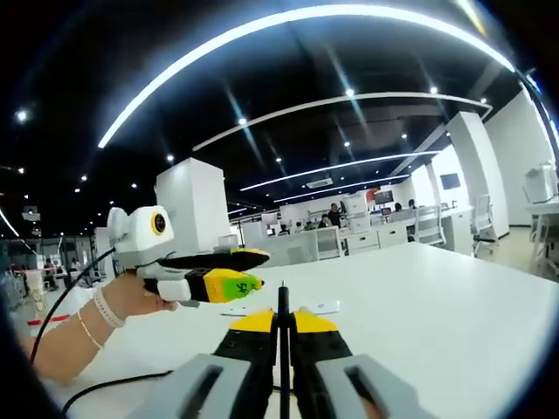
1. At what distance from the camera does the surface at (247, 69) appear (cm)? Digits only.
170.8
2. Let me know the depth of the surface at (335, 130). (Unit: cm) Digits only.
346.1
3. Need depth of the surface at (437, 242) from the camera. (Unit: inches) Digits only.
70.5
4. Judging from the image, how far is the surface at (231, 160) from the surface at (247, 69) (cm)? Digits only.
252.5
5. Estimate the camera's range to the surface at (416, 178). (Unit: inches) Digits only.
200.2
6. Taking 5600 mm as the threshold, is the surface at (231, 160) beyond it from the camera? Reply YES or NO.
NO.
